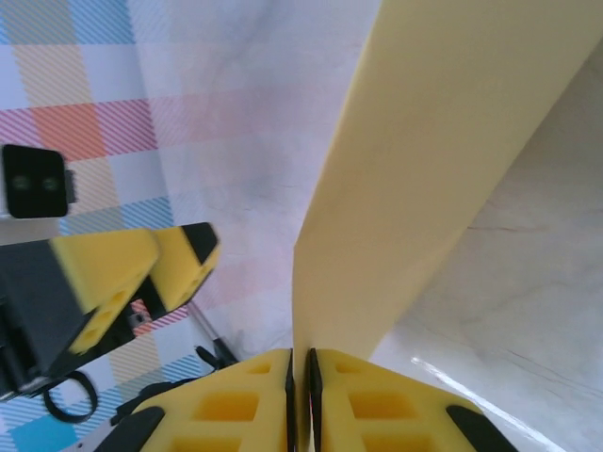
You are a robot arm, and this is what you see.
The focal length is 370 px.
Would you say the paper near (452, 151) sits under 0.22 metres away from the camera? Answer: Yes.
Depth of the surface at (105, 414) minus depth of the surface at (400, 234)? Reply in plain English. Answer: It's 0.560 metres deeper.
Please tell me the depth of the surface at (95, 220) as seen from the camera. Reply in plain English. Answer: I'd estimate 0.628 metres.
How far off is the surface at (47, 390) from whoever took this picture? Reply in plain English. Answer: It's roughly 0.204 metres from the lens.
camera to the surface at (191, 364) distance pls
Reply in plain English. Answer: Depth: 0.787 metres.
